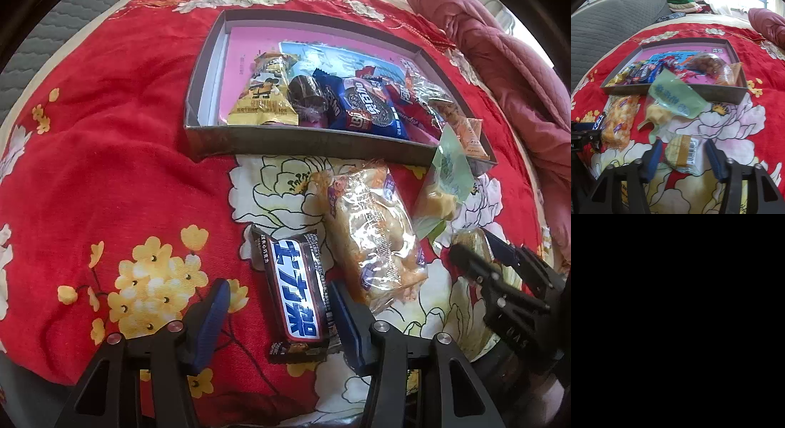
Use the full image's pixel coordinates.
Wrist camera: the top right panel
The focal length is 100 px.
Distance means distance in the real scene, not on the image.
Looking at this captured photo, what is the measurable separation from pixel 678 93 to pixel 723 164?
0.100m

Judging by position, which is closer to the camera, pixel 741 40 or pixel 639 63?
pixel 639 63

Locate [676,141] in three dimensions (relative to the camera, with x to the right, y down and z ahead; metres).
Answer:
(-0.002, 0.037, 0.104)

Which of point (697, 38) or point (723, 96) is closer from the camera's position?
point (723, 96)

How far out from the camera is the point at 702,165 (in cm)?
9.6

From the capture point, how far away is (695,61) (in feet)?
0.576

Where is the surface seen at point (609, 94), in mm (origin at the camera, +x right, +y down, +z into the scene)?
(-163, -34, 200)

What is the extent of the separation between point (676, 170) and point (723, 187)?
0.184ft

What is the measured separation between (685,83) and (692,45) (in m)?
0.224

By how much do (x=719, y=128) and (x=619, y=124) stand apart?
0.453 ft

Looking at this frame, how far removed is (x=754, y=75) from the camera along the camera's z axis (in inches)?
6.45

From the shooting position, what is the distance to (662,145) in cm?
12.3

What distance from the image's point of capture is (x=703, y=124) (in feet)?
0.425

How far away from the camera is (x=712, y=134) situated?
0.388ft

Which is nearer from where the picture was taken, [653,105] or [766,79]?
[653,105]

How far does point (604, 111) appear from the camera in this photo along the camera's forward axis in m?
0.183

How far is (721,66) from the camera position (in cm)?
15.8
